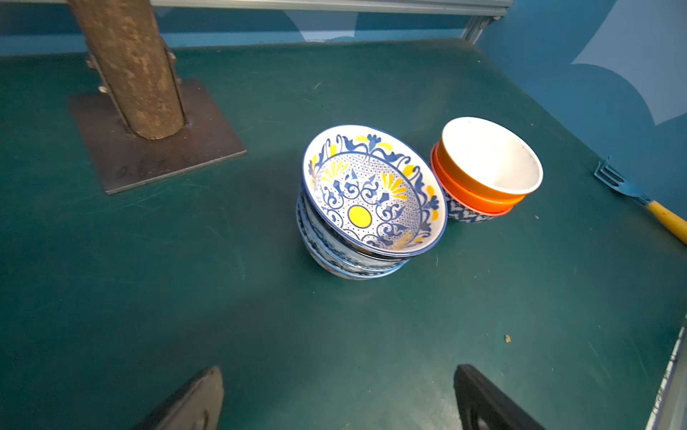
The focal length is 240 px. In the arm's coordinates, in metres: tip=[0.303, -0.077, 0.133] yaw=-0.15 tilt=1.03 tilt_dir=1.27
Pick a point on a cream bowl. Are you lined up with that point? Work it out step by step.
Cream bowl: pixel (490, 156)
Spot straight below the gripper: (305, 377)
Error right in the image ≈ 0.205 m
Error up in the image ≈ 0.218 m
Image right, in the arm's axes = (cos(yaw), sin(yaw)) = (cos(-0.15), sin(-0.15)) = (0.989, -0.149)
Image up, in the arm's axes = (-sin(yaw), cos(yaw)) = (0.149, 0.989)
Move = error right × image right + error up × image up = 0.205 × (0.989, -0.149) + 0.218 × (0.149, 0.989) = (0.235, 0.185) m
New position = tip + move = (0.303, -0.077) + (0.235, 0.185) = (0.538, 0.108) m
Length of the move = √(0.235² + 0.185²) = 0.299 m
Lined up (within 0.02 m)? 0.299 ≥ 0.02, so no
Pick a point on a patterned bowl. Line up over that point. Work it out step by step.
Patterned bowl: pixel (371, 194)
Spot straight below the gripper: (305, 377)
Error right in the image ≈ 0.048 m
Error up in the image ≈ 0.141 m
Image right, in the arm's axes = (cos(yaw), sin(yaw)) = (cos(-0.15), sin(-0.15)) = (0.989, -0.149)
Image up, in the arm's axes = (-sin(yaw), cos(yaw)) = (0.149, 0.989)
Move = error right × image right + error up × image up = 0.048 × (0.989, -0.149) + 0.141 × (0.149, 0.989) = (0.068, 0.132) m
New position = tip + move = (0.303, -0.077) + (0.068, 0.132) = (0.371, 0.055) m
Length of the move = √(0.068² + 0.132²) = 0.148 m
Lined up already (within 0.02 m)? 0.148 ≥ 0.02, so no
